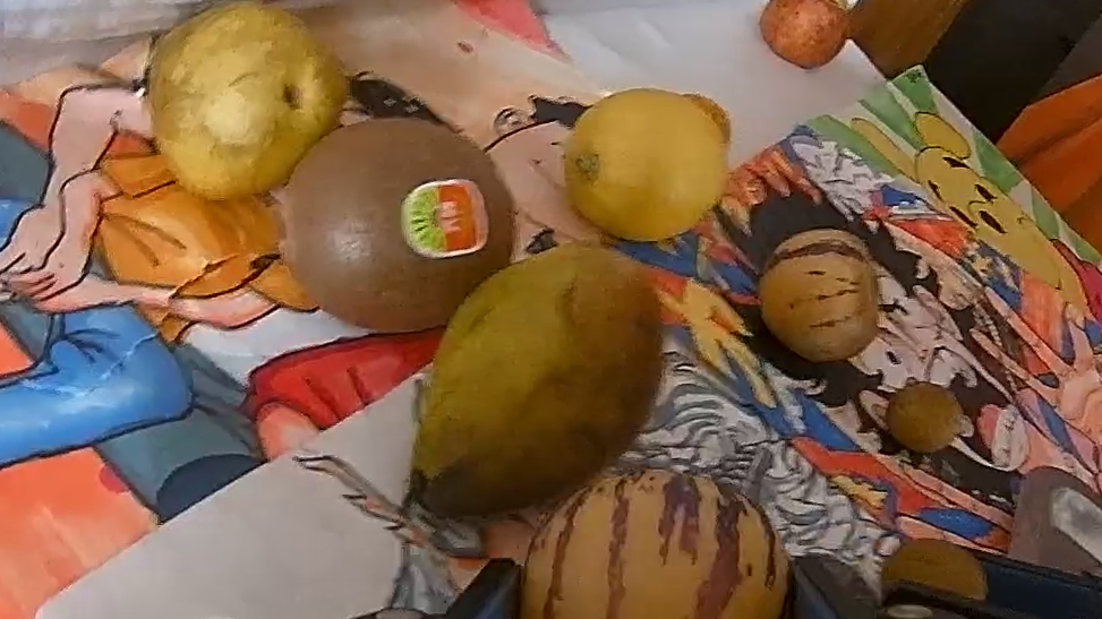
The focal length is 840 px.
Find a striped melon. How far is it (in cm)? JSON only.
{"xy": [652, 609], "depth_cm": 12.2}
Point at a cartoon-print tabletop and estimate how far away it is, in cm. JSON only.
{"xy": [24, 383], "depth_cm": 13.7}
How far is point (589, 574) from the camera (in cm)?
12.5
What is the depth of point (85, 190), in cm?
17.9
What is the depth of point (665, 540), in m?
0.13
